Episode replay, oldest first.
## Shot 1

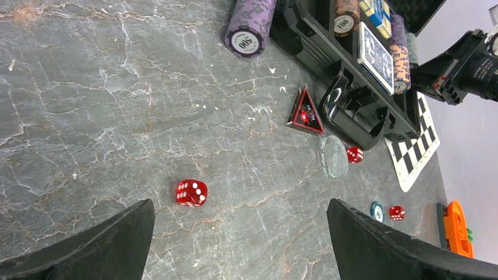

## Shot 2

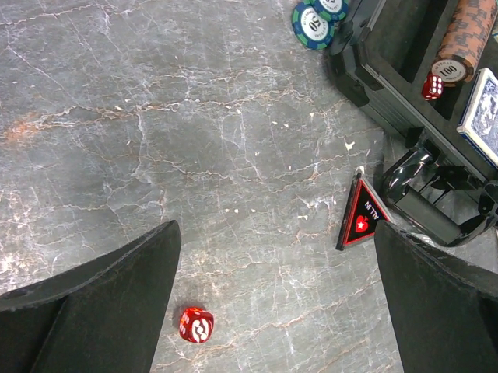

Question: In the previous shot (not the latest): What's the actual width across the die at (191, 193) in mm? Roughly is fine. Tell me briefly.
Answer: 24 mm or so.

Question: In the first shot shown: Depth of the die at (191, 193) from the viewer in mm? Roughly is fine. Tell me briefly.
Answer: Somewhere near 222 mm.

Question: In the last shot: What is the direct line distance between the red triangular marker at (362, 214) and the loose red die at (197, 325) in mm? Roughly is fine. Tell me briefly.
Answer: ~163 mm

